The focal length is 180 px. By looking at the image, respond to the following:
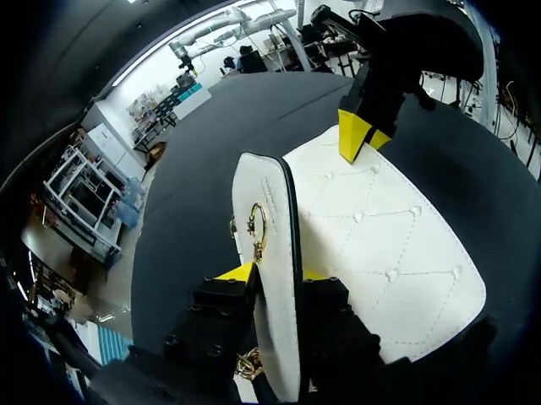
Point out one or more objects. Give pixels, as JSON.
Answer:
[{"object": "gold ring clasp", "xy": [257, 229]}]

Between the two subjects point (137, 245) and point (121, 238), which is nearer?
point (137, 245)

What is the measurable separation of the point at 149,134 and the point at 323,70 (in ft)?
15.703

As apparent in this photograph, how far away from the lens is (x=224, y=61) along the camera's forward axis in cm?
386.1

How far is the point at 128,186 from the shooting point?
8.656ft

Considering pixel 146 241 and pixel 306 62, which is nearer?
pixel 146 241

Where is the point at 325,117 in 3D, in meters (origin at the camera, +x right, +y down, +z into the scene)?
(0.101, -0.155, 0.296)

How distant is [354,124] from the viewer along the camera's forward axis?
0.406ft

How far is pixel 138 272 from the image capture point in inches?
10.62

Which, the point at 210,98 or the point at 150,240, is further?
the point at 210,98

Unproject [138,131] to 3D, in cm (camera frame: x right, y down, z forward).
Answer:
(-385.0, -203.4, 387.6)

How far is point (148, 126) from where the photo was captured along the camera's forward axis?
3.946m

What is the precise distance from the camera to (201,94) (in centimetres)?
117.9

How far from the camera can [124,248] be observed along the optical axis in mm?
2171

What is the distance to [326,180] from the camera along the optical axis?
147 millimetres

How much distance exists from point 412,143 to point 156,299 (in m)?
0.442

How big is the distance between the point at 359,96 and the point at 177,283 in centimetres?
30.4

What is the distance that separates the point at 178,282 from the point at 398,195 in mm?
272
